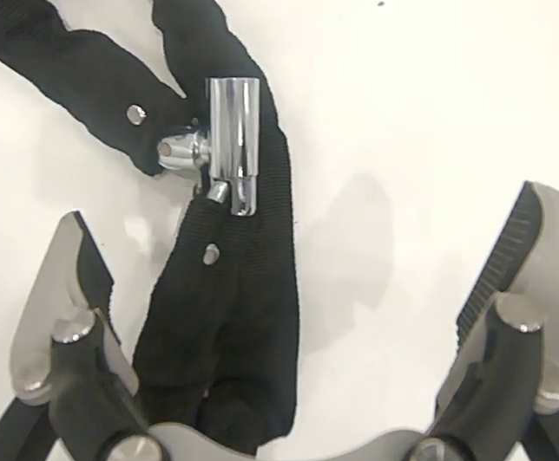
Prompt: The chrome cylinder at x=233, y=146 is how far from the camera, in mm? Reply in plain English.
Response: From the viewpoint of this photo, the chrome cylinder at x=233, y=146 is 139 mm away.

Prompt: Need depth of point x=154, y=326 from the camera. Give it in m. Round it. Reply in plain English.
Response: The camera is separated from point x=154, y=326 by 0.14 m.

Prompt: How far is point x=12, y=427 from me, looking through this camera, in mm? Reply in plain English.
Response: Point x=12, y=427 has a depth from the camera of 77 mm.

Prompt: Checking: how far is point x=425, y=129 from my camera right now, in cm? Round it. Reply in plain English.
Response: The distance between the lens and point x=425, y=129 is 19 cm.

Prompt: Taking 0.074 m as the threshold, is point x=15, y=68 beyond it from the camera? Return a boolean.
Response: True

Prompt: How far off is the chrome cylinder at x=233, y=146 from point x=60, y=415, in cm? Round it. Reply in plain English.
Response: distance from point x=60, y=415 to the chrome cylinder at x=233, y=146 is roughly 9 cm

